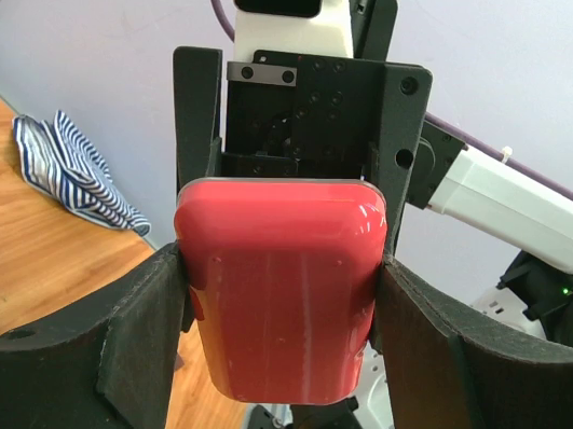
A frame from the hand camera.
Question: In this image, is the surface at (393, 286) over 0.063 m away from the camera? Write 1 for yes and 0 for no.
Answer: 1

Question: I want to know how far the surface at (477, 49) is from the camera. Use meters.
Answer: About 0.638 m.

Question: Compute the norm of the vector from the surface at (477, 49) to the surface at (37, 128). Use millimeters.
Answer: About 674 mm.

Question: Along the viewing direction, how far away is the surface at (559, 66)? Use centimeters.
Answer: About 63.0 cm.

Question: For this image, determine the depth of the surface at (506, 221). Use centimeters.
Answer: About 33.7 cm.

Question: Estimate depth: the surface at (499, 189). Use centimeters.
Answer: About 32.4 cm.

